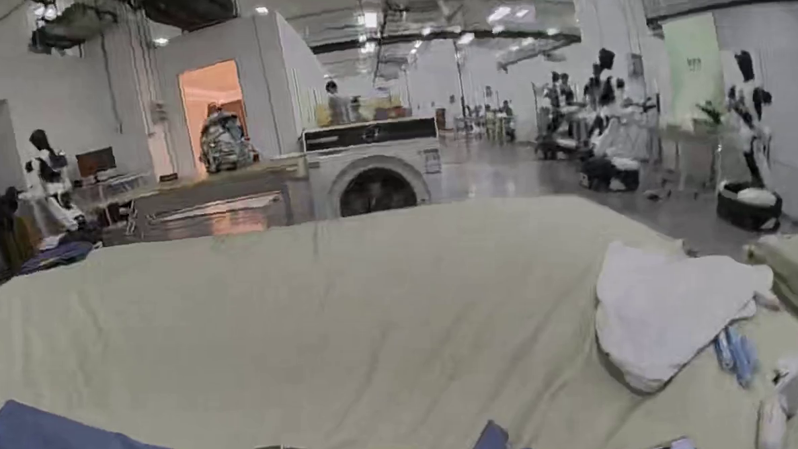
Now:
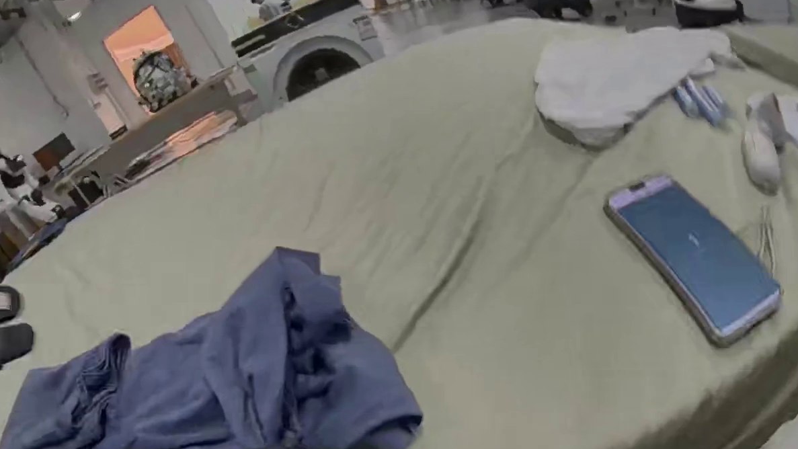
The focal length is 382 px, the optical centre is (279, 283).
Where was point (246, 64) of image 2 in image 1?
[312, 159]
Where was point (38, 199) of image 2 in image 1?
[66, 202]
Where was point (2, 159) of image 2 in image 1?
[47, 150]
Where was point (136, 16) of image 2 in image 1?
[216, 64]
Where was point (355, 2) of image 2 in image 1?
[431, 134]
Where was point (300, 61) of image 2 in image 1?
[362, 172]
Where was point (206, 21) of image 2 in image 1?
[278, 95]
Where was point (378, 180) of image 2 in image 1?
[435, 362]
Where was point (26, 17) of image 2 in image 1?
[118, 24]
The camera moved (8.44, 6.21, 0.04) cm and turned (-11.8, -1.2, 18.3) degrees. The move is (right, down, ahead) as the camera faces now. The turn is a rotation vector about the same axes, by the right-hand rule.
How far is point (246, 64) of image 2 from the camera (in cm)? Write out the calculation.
In image 1: (312, 159)
Lens distortion: too large to triangulate
Estimated depth ≈ 146.1 cm
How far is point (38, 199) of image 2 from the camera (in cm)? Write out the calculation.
In image 1: (66, 202)
Lens distortion: too large to triangulate
Estimated depth ≈ 361.9 cm
